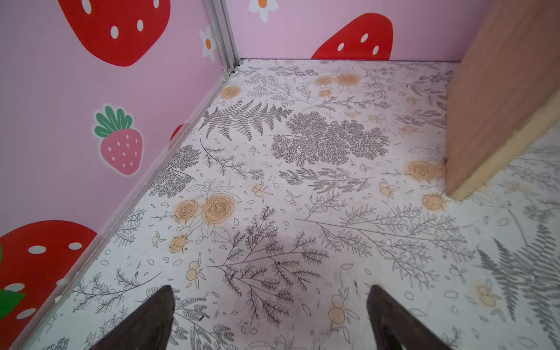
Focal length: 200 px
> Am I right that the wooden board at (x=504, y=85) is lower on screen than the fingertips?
no
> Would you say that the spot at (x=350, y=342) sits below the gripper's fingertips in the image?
yes
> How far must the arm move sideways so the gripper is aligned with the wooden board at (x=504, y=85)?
right: 7.6 inches
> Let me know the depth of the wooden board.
about 6.3 inches
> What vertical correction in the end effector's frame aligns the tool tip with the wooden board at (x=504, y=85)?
up: 3.3 inches
